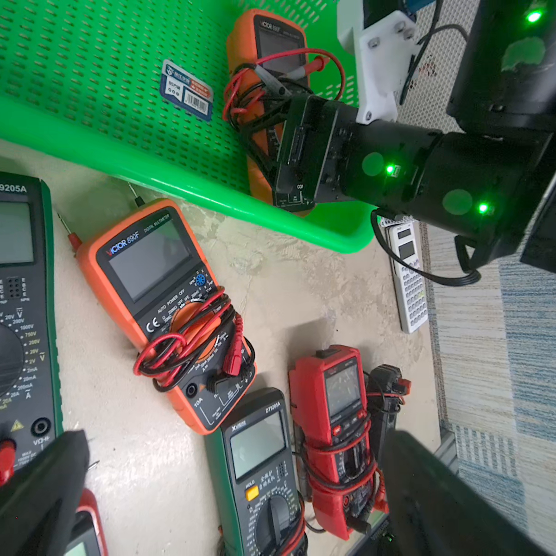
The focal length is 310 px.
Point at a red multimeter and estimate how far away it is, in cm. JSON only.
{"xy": [144, 265], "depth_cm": 21.6}
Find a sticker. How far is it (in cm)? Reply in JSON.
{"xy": [181, 89], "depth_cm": 28.0}
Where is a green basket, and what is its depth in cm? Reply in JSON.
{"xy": [45, 72], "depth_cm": 21.5}
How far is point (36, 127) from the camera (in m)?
0.13
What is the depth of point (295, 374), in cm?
33.6
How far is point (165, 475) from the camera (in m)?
0.26
